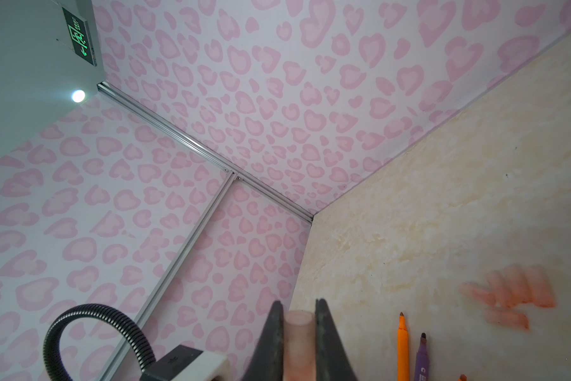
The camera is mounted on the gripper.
**Question:** how much left or right till im lined up with the translucent pen cap located at (299, 340)
In mm, please. Answer in a sentence.
**Answer:** Measured sideways from the fingers, the position of the translucent pen cap located at (299, 340) is 2mm right.

**Question:** Depth estimate for the translucent pen cap located at (299, 340), please. In mm, please. Answer in a sentence.
**Answer:** Measured from the camera, the translucent pen cap located at (299, 340) is 82mm away.

